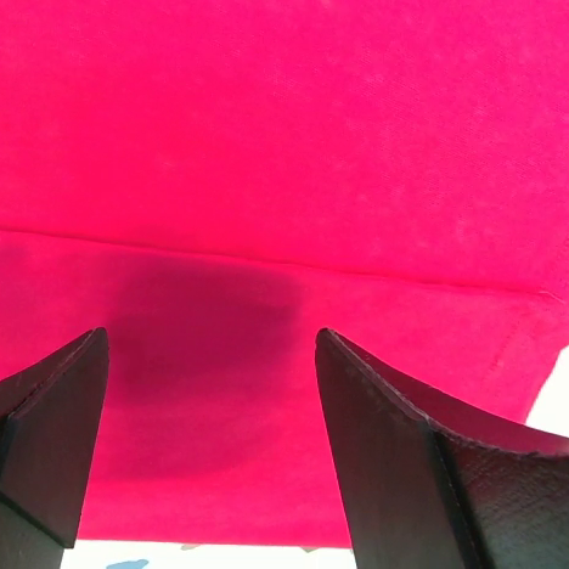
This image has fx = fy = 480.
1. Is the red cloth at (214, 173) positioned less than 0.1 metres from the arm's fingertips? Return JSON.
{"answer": true}
